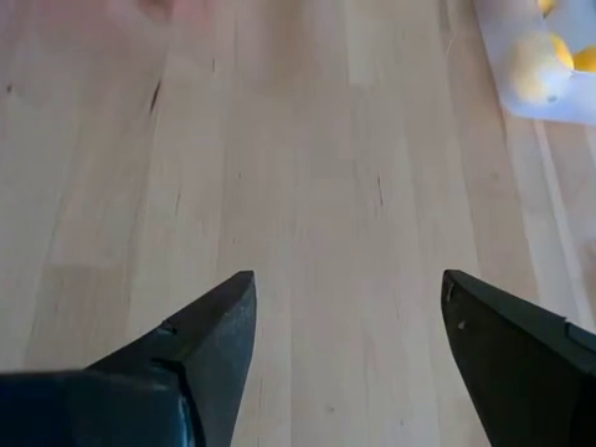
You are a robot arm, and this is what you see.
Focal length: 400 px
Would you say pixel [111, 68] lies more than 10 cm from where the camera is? yes
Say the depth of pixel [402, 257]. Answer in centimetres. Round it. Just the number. 28
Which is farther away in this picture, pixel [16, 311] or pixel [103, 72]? pixel [103, 72]
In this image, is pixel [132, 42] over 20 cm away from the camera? yes
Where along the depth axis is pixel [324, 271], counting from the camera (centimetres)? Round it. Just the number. 26
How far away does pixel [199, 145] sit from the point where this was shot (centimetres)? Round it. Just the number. 28
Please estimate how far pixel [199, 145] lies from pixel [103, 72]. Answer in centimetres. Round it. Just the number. 8
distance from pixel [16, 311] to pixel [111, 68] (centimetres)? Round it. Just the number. 17
